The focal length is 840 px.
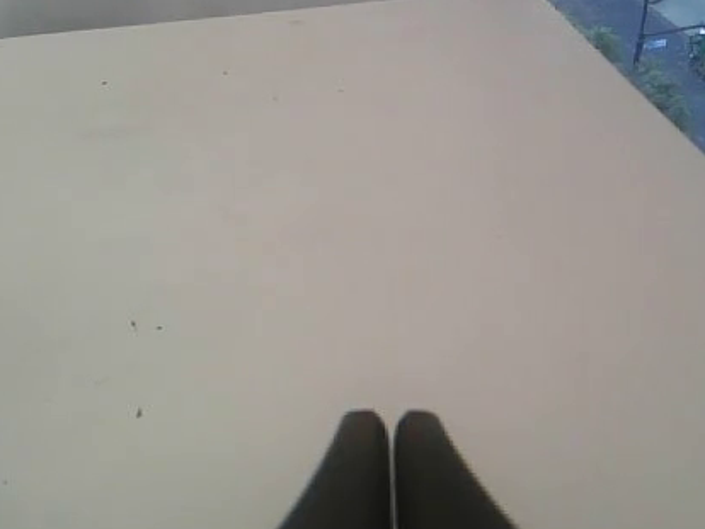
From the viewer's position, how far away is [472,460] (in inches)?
13.32

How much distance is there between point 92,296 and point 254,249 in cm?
8.7

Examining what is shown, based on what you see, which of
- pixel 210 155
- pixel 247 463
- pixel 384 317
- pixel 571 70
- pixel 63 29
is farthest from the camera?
pixel 63 29

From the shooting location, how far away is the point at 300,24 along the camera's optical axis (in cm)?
72.7

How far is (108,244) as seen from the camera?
1.528 ft

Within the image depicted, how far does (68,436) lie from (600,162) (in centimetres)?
35.4

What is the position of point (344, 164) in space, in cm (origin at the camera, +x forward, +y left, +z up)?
(53.3, 0.5, 6.4)

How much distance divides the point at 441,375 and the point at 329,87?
312mm

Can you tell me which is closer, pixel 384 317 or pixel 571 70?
pixel 384 317

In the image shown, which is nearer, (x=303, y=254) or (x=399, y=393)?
(x=399, y=393)

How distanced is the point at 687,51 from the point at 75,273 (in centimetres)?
162.7

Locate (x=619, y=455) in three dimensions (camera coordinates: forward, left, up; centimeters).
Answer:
(33.9, -10.8, -7.7)

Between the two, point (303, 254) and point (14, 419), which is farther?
point (303, 254)

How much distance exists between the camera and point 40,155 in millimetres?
547

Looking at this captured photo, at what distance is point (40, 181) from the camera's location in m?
0.522

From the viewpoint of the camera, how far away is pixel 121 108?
23.71 inches

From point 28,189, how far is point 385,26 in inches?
13.54

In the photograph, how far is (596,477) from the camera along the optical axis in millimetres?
330

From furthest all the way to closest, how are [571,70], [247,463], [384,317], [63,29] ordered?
[63,29]
[571,70]
[384,317]
[247,463]

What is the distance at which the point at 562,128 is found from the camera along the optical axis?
56.6 cm

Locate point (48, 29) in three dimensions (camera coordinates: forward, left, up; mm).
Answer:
(756, 269, 208)

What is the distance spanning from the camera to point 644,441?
344 millimetres

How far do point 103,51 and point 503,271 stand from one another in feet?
1.350
